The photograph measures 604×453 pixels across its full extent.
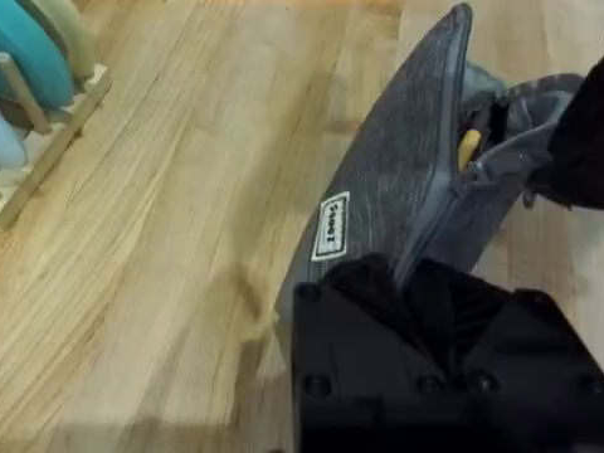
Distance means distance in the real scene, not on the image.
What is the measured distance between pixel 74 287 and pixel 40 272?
2.1 cm

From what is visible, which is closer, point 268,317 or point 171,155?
point 268,317

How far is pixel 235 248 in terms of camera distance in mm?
271

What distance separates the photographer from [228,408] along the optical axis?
0.746 feet

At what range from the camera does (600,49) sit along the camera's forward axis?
44.0 cm

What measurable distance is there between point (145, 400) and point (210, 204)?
11.9cm

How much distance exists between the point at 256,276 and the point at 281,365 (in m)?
0.05

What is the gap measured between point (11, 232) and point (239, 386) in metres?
0.15

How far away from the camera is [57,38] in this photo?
23.8 cm

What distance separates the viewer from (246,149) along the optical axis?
309 mm

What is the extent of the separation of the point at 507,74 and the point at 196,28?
0.854 feet

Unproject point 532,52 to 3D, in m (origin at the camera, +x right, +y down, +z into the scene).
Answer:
(0.205, -0.155, 0.419)

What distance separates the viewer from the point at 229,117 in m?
0.32

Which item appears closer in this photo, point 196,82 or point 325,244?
point 325,244

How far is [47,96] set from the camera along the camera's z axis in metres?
0.25

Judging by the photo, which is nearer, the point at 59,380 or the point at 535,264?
the point at 59,380

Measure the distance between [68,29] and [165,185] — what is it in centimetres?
9.8

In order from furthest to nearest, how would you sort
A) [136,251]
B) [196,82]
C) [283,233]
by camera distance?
[196,82], [283,233], [136,251]

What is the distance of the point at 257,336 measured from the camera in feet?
0.81

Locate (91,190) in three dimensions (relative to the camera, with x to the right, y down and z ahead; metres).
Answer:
(-0.128, -0.022, 0.272)

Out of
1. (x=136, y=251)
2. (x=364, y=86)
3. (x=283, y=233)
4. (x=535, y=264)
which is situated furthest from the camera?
(x=364, y=86)

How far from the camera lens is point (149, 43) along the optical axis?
34.1cm

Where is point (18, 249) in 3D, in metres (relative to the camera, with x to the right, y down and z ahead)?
(-0.157, 0.013, 0.247)
